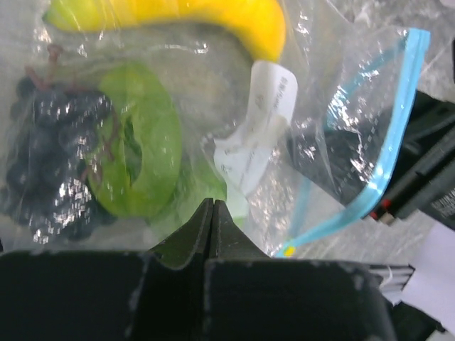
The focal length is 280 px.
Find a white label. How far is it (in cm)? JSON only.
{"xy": [259, 128], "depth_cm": 18.6}
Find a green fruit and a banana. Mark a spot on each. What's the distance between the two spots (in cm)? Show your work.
Green fruit: at (135, 184), depth ≈ 16.6 cm
Banana: at (257, 21), depth ≈ 19.3 cm
Offset across the image ≈ 13.6 cm
Depth offset = 19.3 - 16.6 = 2.7 cm
Distance = √(offset across the image² + depth offset²) = √(13.6² + 2.7²) = 13.9 cm
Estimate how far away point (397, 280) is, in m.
0.693
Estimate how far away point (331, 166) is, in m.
0.221
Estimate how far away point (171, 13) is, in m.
0.169
